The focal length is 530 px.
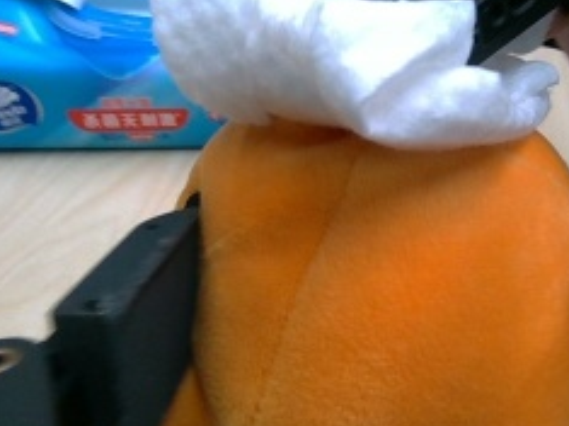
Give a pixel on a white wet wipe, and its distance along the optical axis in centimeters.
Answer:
(340, 39), 6.4 centimeters

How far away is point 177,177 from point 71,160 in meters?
0.062

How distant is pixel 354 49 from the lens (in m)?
0.064

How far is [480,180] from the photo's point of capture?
0.244 ft

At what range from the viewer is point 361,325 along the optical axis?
2.79 inches

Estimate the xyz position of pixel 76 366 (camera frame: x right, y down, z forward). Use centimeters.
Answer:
(-2.5, 1.9, 6.6)

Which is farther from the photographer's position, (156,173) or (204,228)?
(156,173)

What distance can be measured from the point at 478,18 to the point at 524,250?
3.4 centimetres

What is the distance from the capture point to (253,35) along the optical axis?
68mm

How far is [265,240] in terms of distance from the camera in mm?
80

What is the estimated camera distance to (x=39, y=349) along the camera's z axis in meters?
0.067

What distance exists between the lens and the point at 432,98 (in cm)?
6.9

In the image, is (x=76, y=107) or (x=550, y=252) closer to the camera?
(x=550, y=252)

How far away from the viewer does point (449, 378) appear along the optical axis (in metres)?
0.069

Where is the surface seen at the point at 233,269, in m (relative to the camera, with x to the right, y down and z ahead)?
(-0.008, 0.009, 0.082)

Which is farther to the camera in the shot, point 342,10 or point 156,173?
point 156,173
